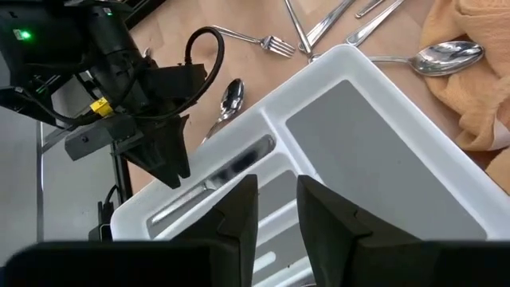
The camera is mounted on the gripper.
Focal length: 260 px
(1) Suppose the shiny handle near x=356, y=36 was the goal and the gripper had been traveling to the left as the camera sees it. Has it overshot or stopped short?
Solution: overshot
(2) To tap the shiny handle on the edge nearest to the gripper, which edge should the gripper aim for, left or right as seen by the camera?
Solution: left
